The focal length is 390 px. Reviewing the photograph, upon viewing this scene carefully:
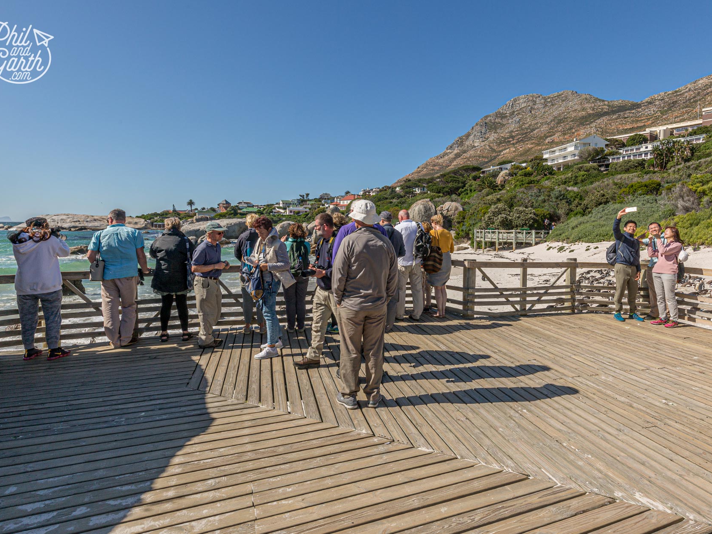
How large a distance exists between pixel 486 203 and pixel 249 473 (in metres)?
37.8

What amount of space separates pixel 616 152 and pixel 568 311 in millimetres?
65582

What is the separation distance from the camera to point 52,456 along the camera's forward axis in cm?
277

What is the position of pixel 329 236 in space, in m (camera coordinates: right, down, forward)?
(-0.30, -0.35, 4.51)

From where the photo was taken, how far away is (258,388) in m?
3.94

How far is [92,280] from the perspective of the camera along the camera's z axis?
5.16m

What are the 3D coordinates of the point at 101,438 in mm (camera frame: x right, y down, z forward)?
(-1864, 1260, 3007)

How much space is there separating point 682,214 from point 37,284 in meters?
23.4

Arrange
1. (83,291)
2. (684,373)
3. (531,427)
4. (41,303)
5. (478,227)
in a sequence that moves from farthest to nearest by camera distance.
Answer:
(478,227)
(83,291)
(41,303)
(684,373)
(531,427)

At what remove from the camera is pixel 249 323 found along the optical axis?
19.3 ft

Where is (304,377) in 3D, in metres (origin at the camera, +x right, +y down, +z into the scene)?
(-0.53, 1.16, 4.20)

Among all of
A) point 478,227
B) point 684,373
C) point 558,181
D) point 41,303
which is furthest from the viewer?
point 558,181

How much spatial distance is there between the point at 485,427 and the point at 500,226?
28.9 metres

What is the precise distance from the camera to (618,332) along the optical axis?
234 inches

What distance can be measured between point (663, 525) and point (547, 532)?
636 millimetres

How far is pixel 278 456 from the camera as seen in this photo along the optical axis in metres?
2.71

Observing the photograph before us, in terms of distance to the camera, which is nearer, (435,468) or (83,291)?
(435,468)

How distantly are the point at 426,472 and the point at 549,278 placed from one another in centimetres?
1432

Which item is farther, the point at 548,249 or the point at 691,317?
the point at 548,249

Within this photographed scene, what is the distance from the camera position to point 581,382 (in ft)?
13.0

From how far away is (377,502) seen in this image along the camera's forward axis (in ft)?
7.26

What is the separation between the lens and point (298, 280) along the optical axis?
225 inches

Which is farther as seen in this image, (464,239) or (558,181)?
(558,181)
